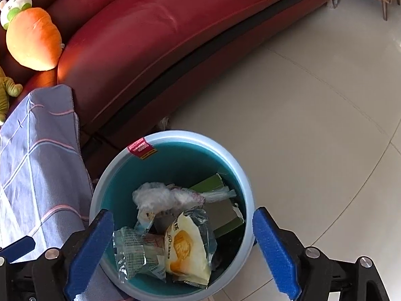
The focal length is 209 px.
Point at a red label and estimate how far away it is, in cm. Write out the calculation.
Pixel: (141, 147)
Edges: (133, 141), (148, 156)
Size in pixels = sqrt((148 - 133)^2 + (156 - 141)^2) = 21 px
Actual size ≈ 3.2 cm
Depth = focal length * actual size / size in pixels = 209 * 3.2 / 21 = 31.8 cm
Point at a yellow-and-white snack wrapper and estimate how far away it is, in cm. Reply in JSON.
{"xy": [186, 251], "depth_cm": 24.5}
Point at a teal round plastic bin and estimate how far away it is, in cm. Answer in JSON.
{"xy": [118, 182], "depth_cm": 31.6}
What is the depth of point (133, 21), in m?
0.490
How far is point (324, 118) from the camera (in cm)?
61.8
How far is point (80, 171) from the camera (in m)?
0.358
